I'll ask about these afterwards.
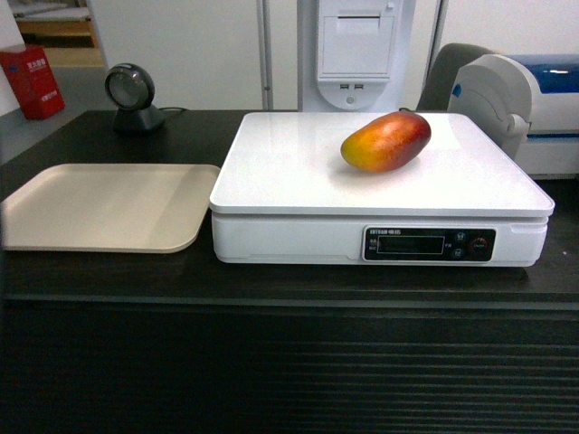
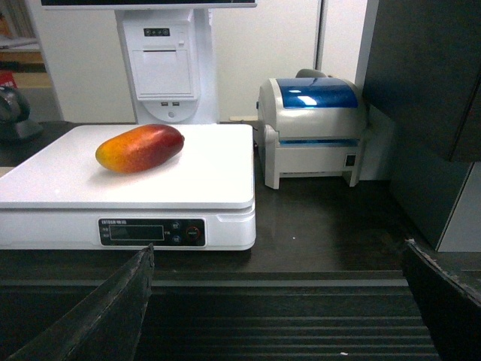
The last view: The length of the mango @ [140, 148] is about 11.6 centimeters.
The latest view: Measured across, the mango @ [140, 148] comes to 5.8 centimeters.
